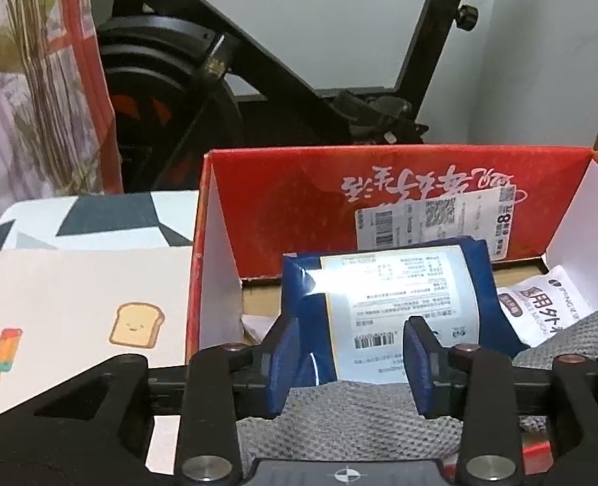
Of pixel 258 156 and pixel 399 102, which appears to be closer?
pixel 258 156

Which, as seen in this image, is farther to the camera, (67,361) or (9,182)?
(9,182)

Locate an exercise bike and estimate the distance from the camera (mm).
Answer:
(254, 60), 874 mm

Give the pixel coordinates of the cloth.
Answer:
[350, 421]

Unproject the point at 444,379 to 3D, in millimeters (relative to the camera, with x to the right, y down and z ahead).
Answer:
(32, 31, 102)

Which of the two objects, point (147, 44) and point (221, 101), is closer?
point (147, 44)

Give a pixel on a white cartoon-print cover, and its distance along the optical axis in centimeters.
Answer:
[55,312], 36.8 centimeters

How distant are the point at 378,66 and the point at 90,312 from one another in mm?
1017

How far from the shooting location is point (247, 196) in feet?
1.090

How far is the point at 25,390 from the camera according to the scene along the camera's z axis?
30.6 cm

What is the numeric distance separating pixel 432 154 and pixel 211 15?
0.656 metres

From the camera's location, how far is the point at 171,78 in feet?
2.800

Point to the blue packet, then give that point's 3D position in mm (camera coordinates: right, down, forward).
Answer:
(390,300), at (54, 34, 283)

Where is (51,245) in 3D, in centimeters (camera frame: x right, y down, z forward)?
(-24.5, 0.6, 43.1)

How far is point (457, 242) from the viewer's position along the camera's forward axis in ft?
1.005

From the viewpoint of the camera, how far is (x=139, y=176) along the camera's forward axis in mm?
967

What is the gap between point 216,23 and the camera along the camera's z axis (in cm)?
82.5

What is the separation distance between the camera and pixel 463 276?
28.9 centimetres

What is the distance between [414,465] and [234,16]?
1162mm

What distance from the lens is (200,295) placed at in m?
0.224

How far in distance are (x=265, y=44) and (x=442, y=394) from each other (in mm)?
1140

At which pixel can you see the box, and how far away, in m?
(292, 189), 0.332 m
